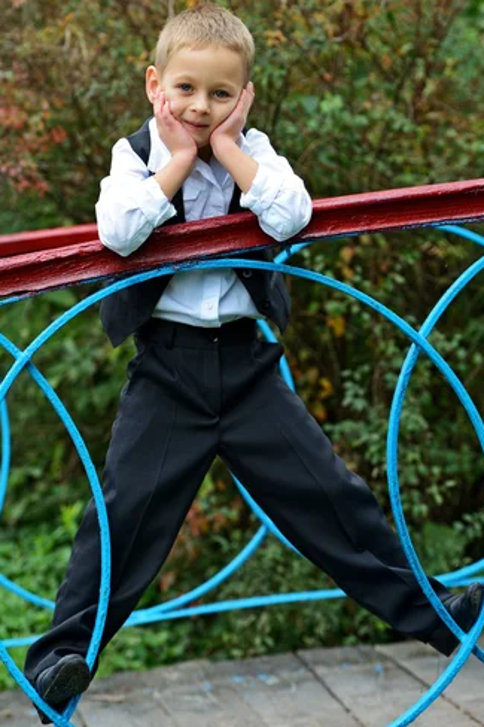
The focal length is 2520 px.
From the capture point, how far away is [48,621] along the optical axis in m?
9.05

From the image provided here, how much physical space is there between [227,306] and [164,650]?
384cm

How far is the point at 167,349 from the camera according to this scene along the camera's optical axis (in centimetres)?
484

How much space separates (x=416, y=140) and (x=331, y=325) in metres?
0.71

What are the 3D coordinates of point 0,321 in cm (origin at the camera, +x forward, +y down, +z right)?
(1018, -17, -97)

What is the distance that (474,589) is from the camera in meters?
4.70

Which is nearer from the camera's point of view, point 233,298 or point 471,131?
point 233,298

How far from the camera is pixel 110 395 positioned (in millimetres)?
9818

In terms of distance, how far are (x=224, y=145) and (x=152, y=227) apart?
313 mm

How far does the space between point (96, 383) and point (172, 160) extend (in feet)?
19.9

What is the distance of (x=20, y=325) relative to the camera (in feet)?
32.9

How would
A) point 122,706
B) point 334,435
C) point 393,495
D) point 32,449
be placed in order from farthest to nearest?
point 32,449 → point 334,435 → point 122,706 → point 393,495

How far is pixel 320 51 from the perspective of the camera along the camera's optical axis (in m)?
8.03

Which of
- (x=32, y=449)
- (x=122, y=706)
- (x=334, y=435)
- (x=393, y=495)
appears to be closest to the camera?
(x=393, y=495)

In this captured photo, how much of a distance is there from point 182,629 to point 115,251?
14.7 feet

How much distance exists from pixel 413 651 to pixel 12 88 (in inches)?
97.1

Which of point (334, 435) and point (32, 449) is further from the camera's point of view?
point (32, 449)

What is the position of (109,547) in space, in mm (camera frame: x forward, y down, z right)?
(4446, 324, -233)

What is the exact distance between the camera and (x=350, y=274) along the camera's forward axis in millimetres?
7896

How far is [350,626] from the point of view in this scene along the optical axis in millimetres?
8155

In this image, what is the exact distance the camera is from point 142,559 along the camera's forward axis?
4825mm

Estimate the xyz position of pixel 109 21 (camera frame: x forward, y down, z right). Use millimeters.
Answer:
(8367, -1134, -440)
